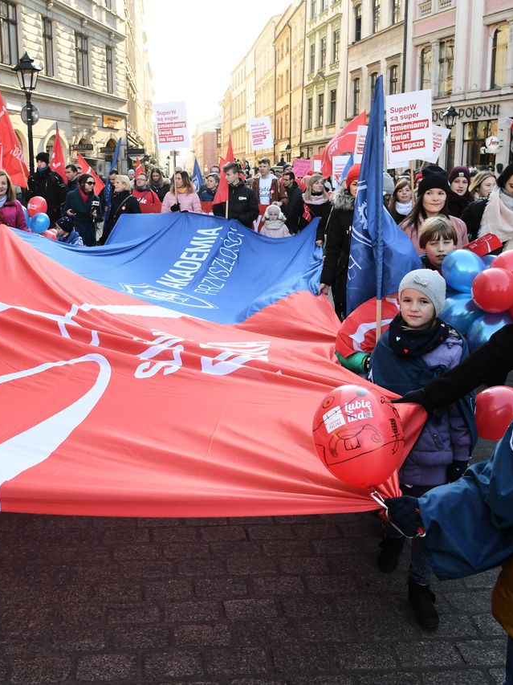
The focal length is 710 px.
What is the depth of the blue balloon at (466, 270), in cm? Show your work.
Edges: (472, 251), (449, 288)
Real size ≈ 27.8 cm
Size in pixels = √((472 − 449)² + (288 − 251)²) = 44 px
Distance = focal length × real size ÷ size in pixels = 710 × 27.8 ÷ 44 = 448.6 cm
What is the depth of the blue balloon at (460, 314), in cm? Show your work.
Edges: (447, 297), (477, 318)
Real size ≈ 22.7 cm
Size in pixels = √((477 − 447)² + (318 − 297)²) = 37 px
Distance = focal length × real size ÷ size in pixels = 710 × 22.7 ÷ 37 = 435.6 cm
